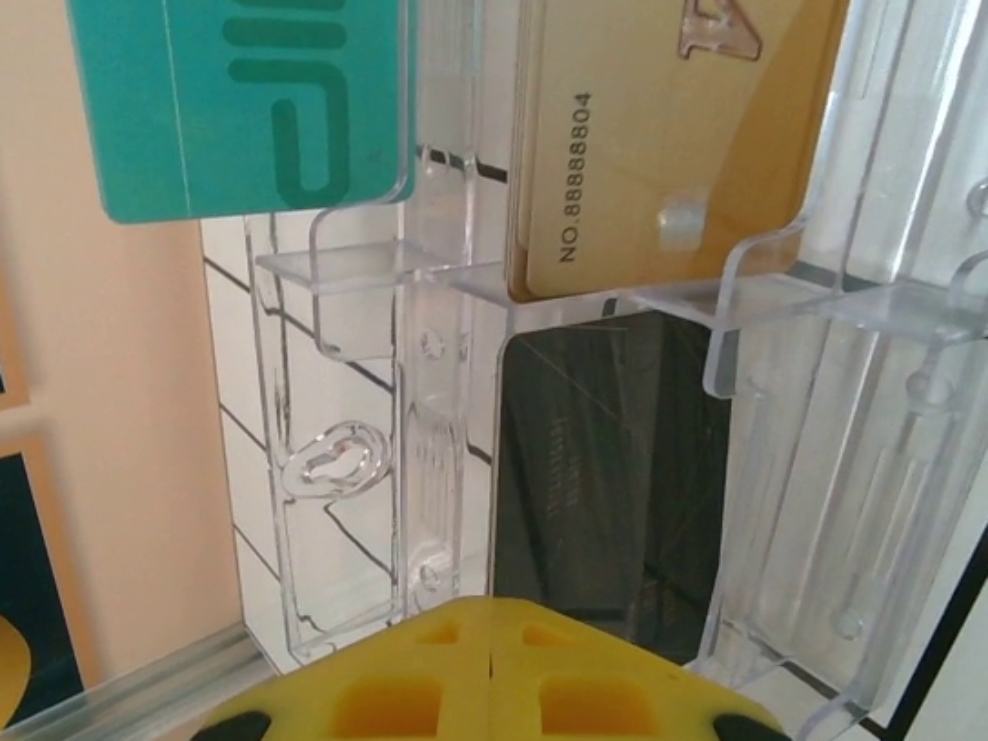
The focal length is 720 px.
1. Numbering them 1 and 2 from the left in this photo, which gets number 1, the black VIP card at pixel <608, 426> or the teal card at pixel <244, 57>?
the teal card
2. If pixel rows were numbered from the bottom of the photo upward, which of the black VIP card at pixel <608, 426> or the teal card at pixel <244, 57> would sit on a lower-numbered row?
the black VIP card
3. A person stands opposite the camera, facing it. Is 'reach right from the black VIP card at pixel <608, 426>' the right advice for getting the teal card at pixel <244, 57>?
yes
